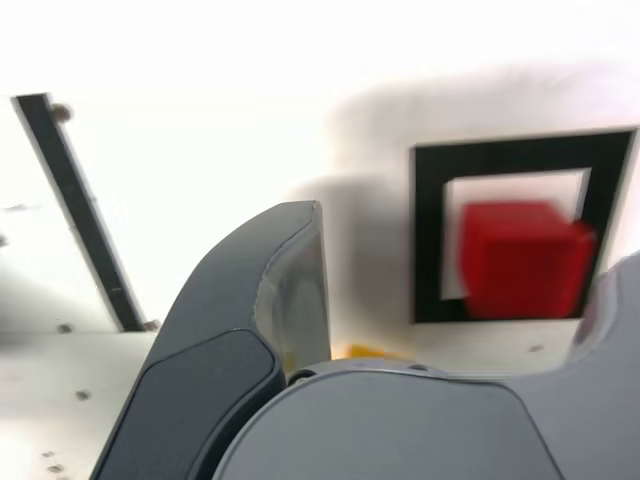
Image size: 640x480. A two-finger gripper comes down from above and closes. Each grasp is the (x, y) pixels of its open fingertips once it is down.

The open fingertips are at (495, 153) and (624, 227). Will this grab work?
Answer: No

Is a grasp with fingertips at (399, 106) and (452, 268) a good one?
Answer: No

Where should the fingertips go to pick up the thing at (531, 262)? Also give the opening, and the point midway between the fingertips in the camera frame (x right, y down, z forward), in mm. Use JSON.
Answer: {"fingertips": [[478, 315], [487, 166]], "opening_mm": 84, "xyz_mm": [82, 4, 192]}

